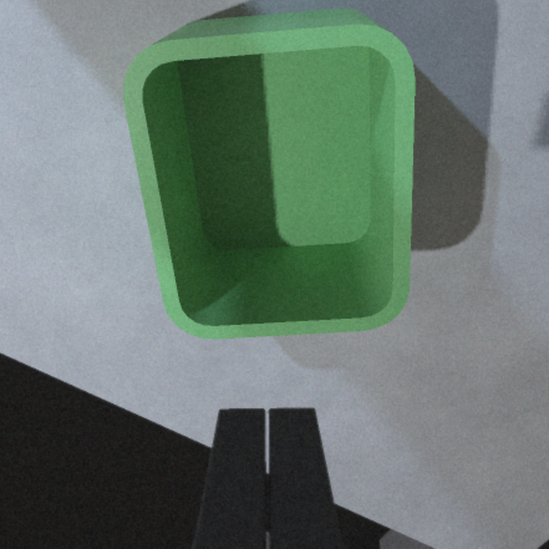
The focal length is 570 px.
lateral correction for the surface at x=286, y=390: right
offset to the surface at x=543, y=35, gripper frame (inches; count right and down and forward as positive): (5, -2, 8)
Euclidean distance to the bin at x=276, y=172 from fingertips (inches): 7
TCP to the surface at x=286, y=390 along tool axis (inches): 7
